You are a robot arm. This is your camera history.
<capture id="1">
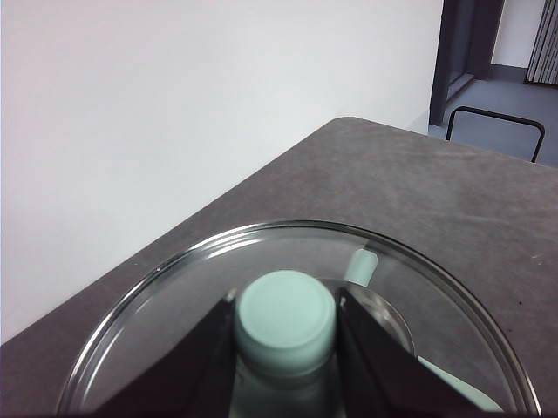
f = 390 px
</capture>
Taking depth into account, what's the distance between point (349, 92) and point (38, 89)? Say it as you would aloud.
seventy-four centimetres
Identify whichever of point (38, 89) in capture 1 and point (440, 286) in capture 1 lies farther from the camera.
point (38, 89) in capture 1
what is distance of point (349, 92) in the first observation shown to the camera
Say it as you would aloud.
one hundred four centimetres
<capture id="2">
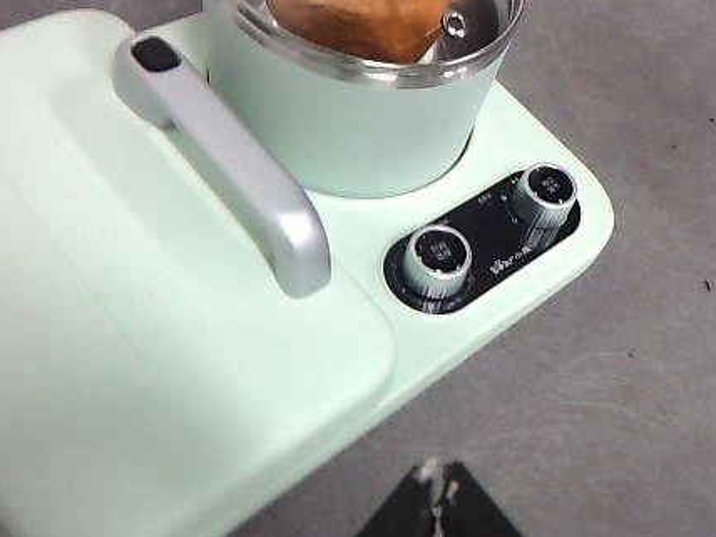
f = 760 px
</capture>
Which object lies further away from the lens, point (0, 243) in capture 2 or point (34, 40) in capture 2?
point (34, 40) in capture 2
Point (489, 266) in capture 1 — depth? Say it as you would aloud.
sixty centimetres
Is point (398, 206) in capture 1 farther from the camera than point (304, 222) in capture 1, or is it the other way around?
point (398, 206) in capture 1
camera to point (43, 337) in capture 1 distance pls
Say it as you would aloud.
fifty-six centimetres
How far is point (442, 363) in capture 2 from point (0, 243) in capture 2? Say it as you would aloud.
twenty centimetres
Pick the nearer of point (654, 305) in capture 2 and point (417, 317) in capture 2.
point (417, 317) in capture 2
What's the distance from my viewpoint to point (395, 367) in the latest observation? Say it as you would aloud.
thirty-six centimetres
